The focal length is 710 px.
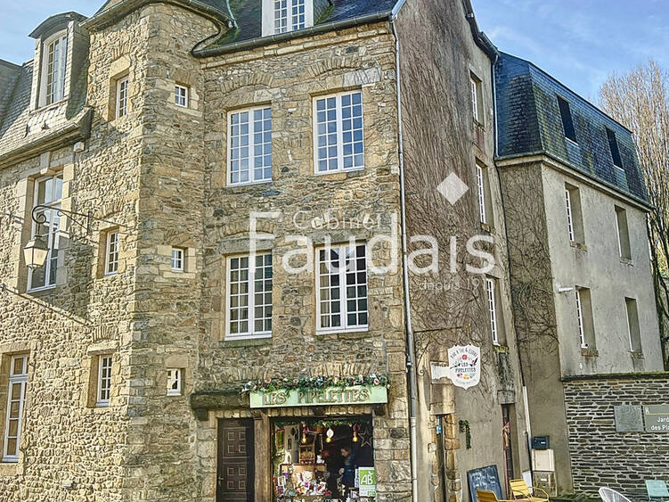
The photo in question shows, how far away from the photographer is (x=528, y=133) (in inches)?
688

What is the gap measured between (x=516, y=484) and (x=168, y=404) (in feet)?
21.7

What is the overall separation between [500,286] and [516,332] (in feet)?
3.97

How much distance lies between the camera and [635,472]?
47.8ft

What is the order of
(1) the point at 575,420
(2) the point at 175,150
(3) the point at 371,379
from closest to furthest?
1. (3) the point at 371,379
2. (2) the point at 175,150
3. (1) the point at 575,420

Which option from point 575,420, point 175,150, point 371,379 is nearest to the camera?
point 371,379

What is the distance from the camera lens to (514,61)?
1916 centimetres

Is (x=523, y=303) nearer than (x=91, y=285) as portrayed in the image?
No

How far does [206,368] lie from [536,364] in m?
7.81

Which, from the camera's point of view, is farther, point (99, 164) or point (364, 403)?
point (99, 164)

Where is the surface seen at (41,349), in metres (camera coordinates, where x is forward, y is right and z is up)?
(14.26, -5.72, -1.93)

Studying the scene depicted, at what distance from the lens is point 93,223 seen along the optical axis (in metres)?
13.6

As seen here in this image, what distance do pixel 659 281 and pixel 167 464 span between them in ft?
56.7

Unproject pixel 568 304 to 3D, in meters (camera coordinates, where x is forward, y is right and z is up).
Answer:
(16.90, 5.63, -1.28)

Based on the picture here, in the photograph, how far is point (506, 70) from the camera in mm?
19070

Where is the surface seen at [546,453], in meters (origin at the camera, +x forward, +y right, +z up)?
(15.69, 4.70, -4.48)

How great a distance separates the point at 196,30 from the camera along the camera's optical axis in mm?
14084

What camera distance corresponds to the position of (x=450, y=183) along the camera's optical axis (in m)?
14.4

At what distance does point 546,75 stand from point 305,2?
28.4ft

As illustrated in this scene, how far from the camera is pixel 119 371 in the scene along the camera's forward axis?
40.1 ft

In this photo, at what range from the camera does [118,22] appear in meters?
14.3

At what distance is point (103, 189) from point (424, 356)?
6.78 m

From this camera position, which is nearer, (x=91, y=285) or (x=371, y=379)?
(x=371, y=379)
